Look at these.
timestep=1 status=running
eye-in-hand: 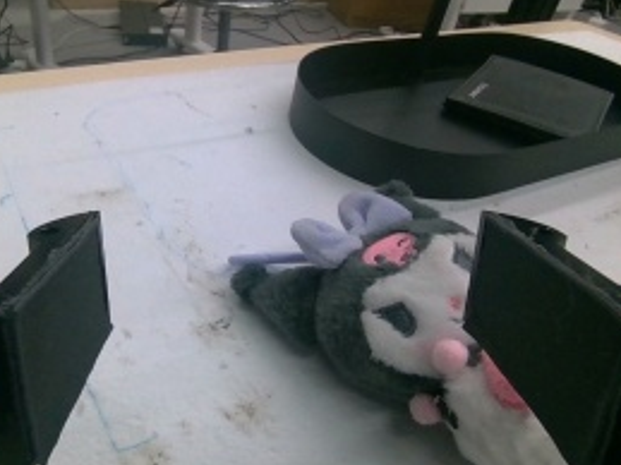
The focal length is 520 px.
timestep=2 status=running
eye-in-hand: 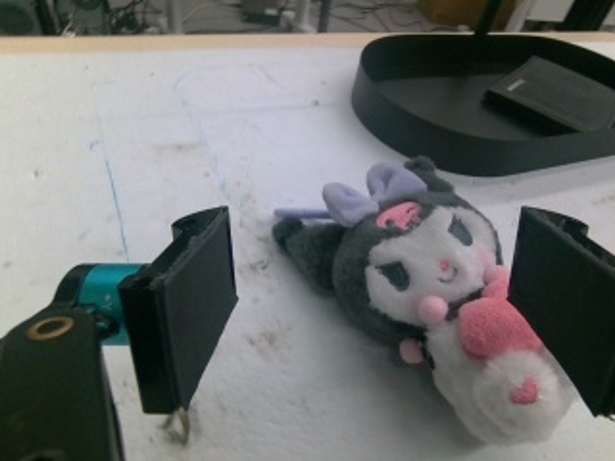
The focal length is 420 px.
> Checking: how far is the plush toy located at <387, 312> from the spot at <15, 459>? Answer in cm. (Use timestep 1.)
12.0 cm
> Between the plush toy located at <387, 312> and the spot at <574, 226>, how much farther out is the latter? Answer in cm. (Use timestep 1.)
13.7 cm
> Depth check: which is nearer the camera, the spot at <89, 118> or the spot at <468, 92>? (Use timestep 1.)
The spot at <89, 118>
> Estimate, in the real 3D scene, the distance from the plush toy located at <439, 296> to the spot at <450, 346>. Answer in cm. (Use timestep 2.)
1.7 cm
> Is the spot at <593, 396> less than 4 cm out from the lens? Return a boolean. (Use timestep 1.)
False
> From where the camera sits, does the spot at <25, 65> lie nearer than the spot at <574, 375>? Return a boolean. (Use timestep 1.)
False
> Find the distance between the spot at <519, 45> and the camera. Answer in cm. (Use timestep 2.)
39.9 cm
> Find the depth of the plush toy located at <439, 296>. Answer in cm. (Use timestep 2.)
14.5 cm
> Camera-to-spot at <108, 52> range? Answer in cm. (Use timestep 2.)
31.9 cm
